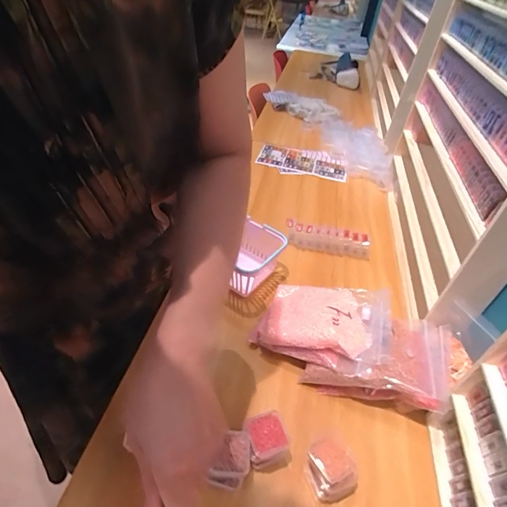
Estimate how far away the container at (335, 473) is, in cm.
41.8
